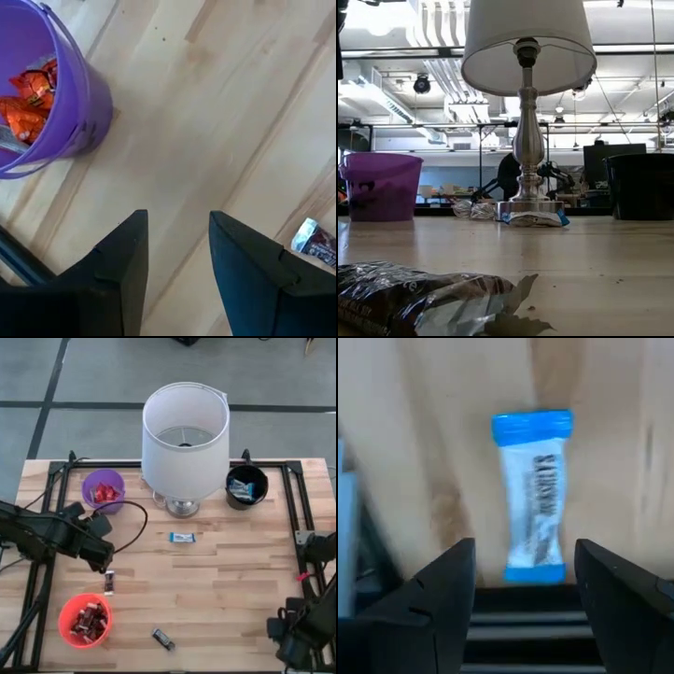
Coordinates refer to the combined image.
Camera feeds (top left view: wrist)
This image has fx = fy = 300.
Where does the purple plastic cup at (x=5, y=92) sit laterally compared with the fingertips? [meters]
left 0.167 m
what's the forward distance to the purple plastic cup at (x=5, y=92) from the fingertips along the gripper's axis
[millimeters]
231 mm
